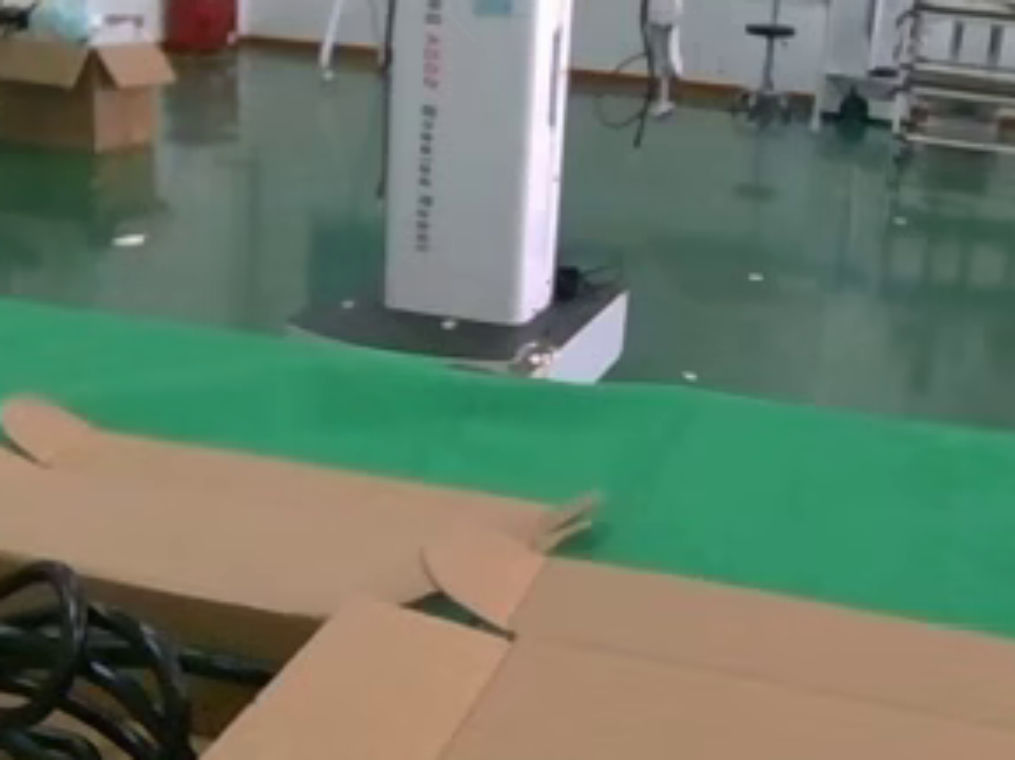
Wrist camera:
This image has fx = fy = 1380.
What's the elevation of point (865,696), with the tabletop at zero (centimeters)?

5.5 cm

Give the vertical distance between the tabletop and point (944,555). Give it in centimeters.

0.0 cm

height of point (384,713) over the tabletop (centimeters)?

6.1 cm

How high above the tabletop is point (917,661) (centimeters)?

5.6 cm

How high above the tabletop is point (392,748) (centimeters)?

5.8 cm

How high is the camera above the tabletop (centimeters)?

27.6 cm

